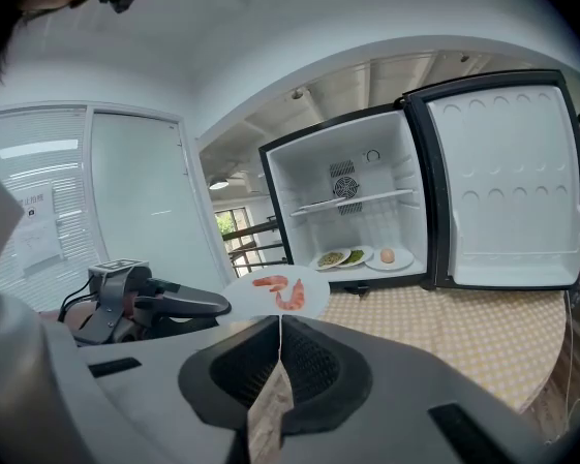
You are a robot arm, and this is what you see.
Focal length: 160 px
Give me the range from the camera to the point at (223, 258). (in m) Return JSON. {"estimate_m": 1.754}
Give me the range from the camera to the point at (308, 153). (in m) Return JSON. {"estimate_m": 0.535}
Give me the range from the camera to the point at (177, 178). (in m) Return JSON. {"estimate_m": 1.436}
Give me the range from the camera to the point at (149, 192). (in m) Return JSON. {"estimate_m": 1.159}
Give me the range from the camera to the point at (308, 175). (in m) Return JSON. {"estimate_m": 0.632}
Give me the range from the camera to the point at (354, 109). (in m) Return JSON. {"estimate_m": 3.680}
